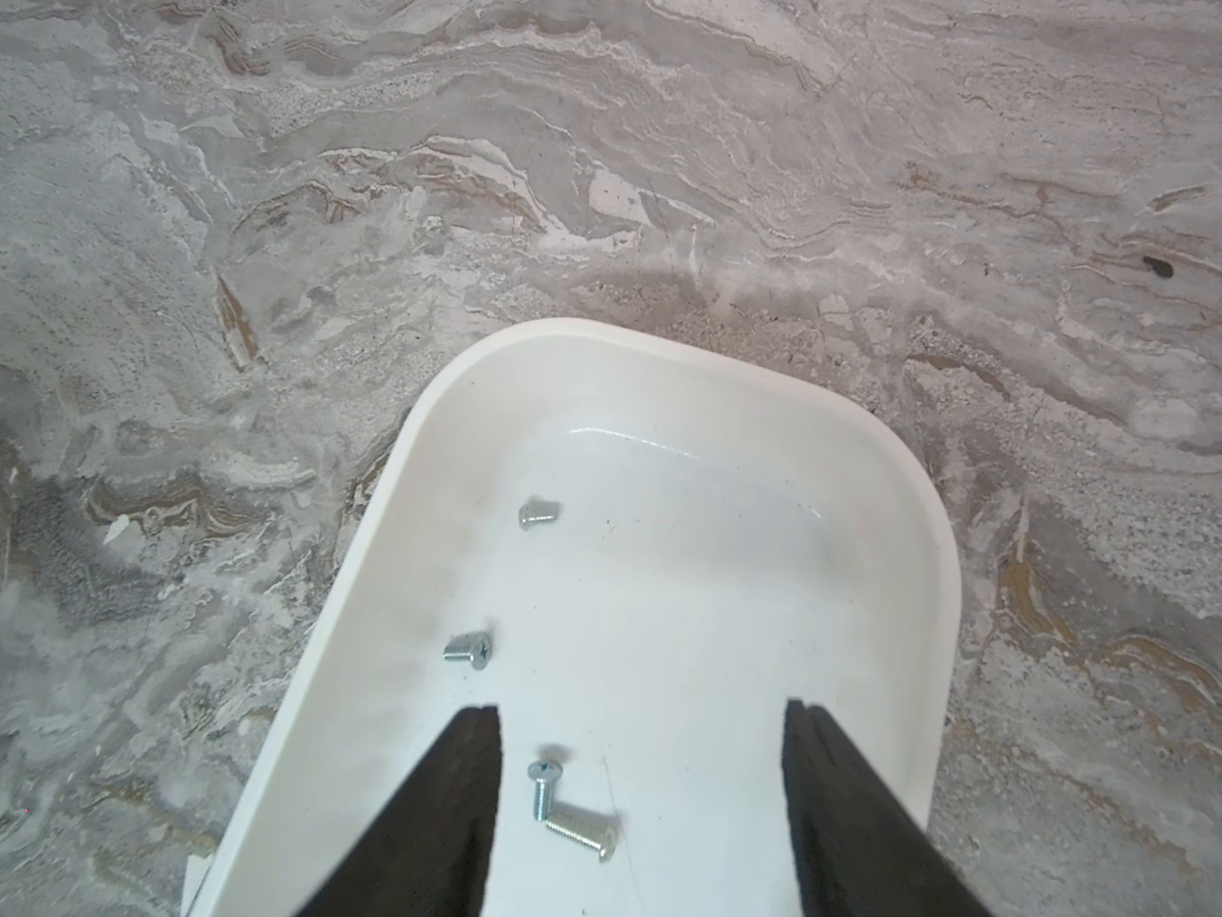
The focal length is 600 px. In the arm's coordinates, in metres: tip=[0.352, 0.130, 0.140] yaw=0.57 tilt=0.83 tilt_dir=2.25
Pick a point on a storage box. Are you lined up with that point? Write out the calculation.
Storage box: pixel (925, 536)
Where the gripper would land if lowered vertically: (690, 682)
Gap right in the picture ~ 0.070 m
Gap up in the picture ~ 0.039 m
Picture right, in the arm's axes = (cos(yaw), sin(yaw)) = (cos(0.57), sin(0.57)) = (0.842, 0.540)
Picture up, in the arm's axes = (-sin(yaw), cos(yaw)) = (-0.540, 0.842)
Move = gap right * picture right + gap up * picture up = 0.070 * (0.842, 0.540) + 0.039 * (-0.540, 0.842) = (0.038, 0.071) m
Goal = tip + move = (0.352, 0.130) + (0.038, 0.071) = (0.390, 0.201) m
Length of the move = sqrt(0.038**2 + 0.071**2) = 0.081 m
Lined up (within 0.02 m)? 0.081 >= 0.02, so no
